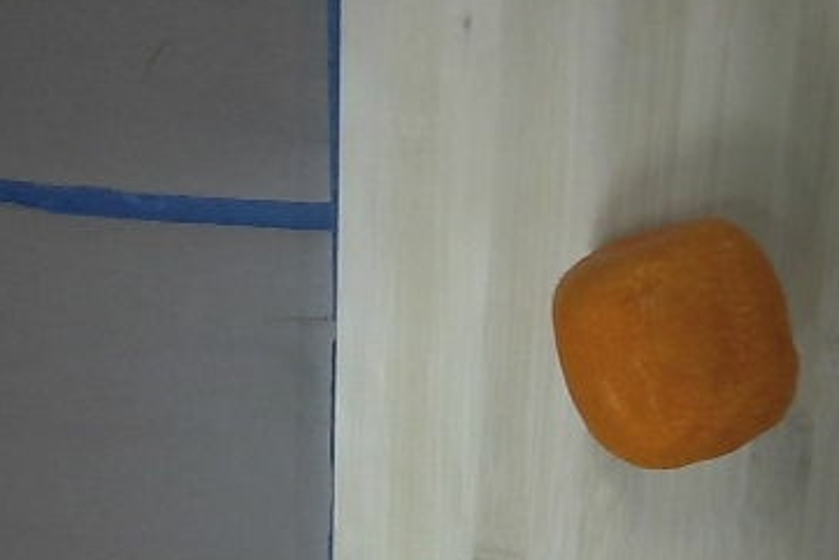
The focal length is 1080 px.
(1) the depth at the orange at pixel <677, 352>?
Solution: 30.0cm.
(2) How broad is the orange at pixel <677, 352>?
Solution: 6.7cm.
